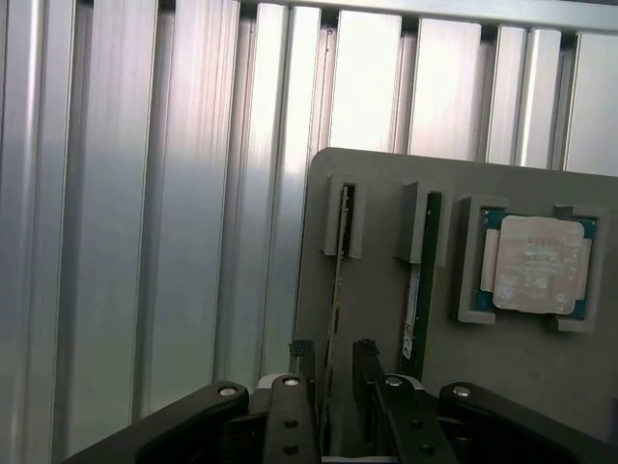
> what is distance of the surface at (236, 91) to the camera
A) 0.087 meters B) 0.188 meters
B)
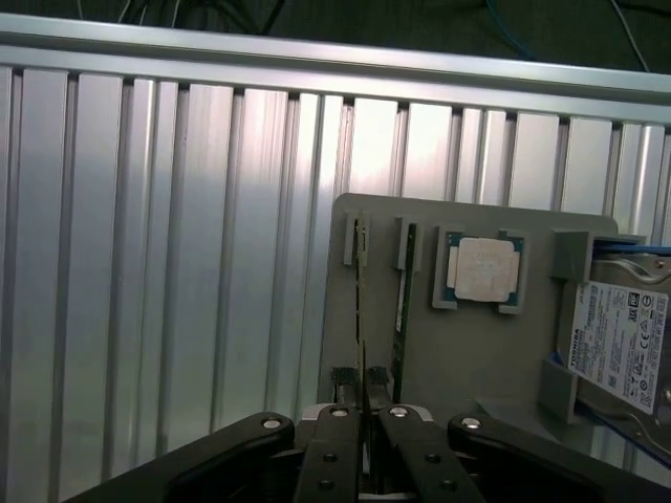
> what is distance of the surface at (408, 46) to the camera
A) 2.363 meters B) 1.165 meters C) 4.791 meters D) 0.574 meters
B)
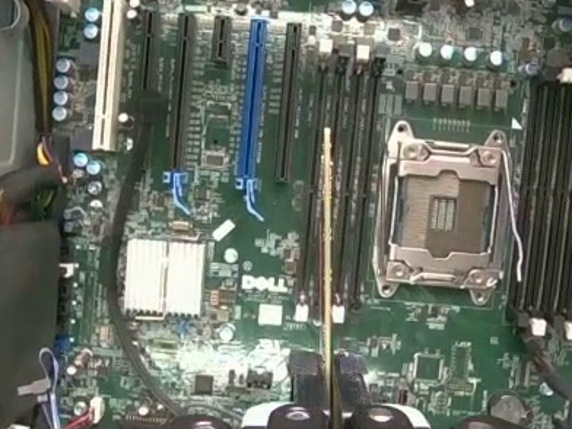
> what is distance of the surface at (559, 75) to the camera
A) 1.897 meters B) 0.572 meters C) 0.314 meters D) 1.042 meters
C)
